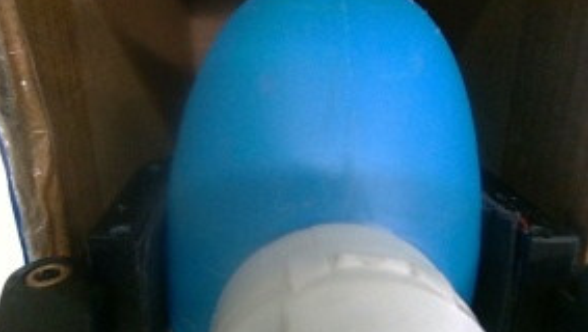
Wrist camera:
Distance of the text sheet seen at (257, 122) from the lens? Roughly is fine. I don't see any text sheet in this image.
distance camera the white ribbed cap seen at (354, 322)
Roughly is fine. The distance from the camera to the white ribbed cap seen at (354, 322) is 5 cm.
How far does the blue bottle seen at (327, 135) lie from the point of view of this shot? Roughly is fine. The distance between the lens and the blue bottle seen at (327, 135) is 7 cm.
